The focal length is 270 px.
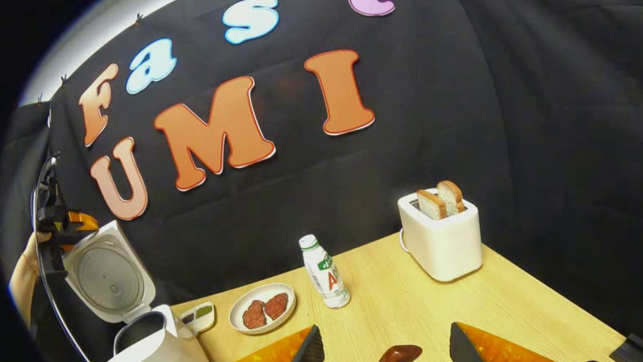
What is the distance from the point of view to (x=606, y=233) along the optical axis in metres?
0.425

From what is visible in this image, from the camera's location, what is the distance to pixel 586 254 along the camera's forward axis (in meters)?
0.510

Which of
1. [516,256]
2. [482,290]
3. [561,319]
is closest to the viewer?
[561,319]

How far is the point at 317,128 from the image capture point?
2.699 feet

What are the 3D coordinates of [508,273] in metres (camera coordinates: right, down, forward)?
(0.365, 0.203, 0.397)

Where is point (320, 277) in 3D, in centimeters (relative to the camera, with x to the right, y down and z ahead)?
(-0.8, 22.1, 51.0)

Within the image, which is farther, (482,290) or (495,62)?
(495,62)

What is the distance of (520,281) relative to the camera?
356mm

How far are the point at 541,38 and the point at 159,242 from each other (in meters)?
1.540

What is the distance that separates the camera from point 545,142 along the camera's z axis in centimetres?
64.0

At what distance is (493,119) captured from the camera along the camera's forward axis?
2.711ft

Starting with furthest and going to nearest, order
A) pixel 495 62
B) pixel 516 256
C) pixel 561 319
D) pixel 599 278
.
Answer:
pixel 516 256 → pixel 495 62 → pixel 599 278 → pixel 561 319

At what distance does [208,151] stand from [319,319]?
64.4cm

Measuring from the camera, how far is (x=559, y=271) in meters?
0.630

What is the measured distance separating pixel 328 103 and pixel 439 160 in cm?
43.9

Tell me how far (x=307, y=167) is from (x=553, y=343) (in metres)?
0.806

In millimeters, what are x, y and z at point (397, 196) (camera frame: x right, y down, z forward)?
(260, 60, 876)

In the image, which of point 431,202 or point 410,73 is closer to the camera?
point 431,202

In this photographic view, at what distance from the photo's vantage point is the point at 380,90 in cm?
80.8

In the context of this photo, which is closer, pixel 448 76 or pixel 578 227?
pixel 578 227

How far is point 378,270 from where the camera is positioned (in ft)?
2.021

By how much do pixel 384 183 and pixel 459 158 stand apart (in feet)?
0.996

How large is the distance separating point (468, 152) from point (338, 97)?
1.682 ft
